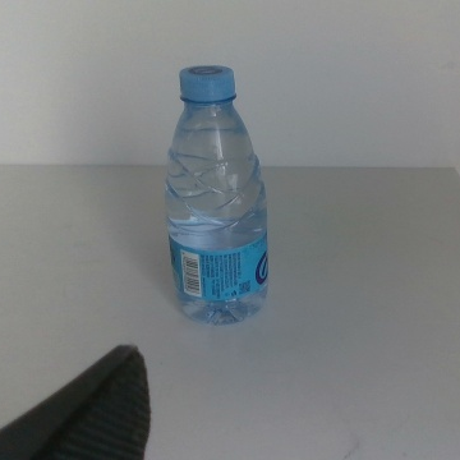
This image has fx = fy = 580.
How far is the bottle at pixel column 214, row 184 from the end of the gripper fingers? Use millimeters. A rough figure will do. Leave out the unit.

247

